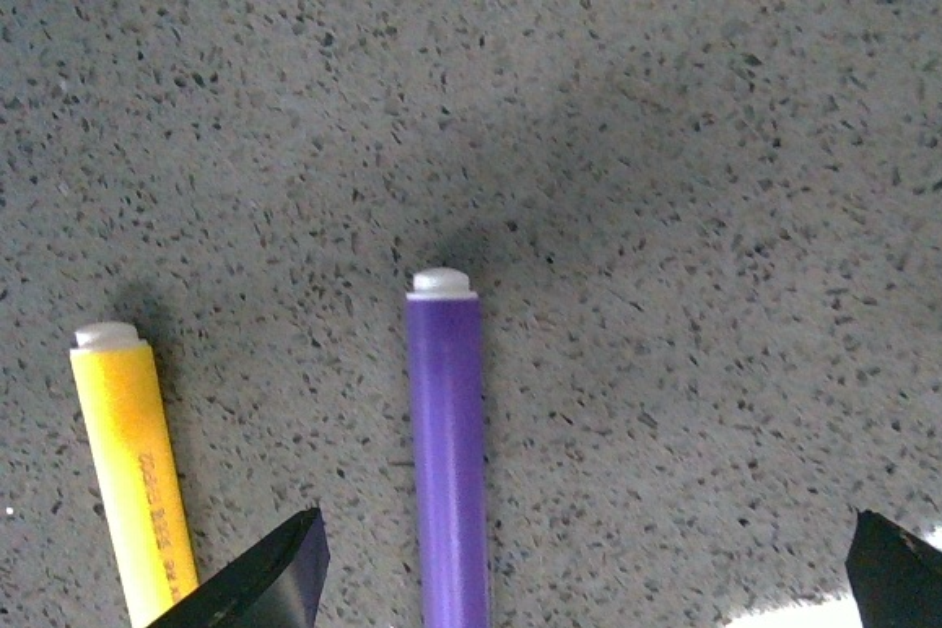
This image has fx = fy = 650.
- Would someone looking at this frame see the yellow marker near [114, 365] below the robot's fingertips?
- no
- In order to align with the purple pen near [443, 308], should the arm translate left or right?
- left
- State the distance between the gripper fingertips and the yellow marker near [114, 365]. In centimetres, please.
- 10.8 cm
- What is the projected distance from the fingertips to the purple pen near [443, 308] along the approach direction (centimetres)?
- 4.5 cm
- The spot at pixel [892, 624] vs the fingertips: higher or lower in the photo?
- lower
